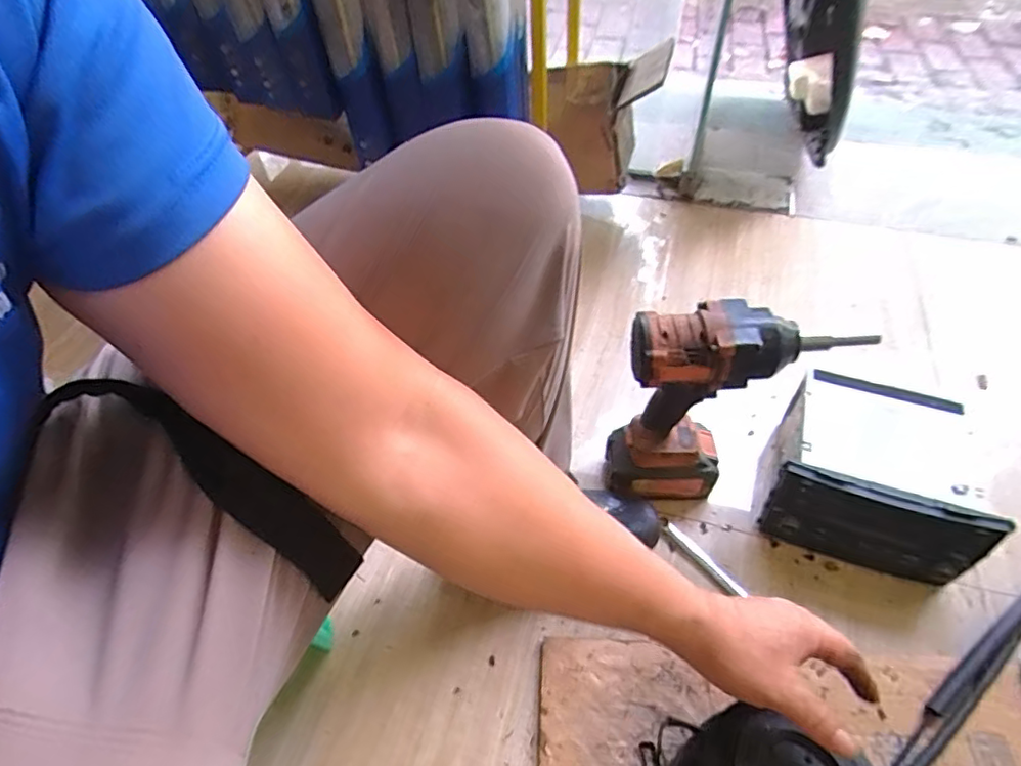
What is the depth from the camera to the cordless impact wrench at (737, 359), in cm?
64.7
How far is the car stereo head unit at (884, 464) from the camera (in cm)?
68.4
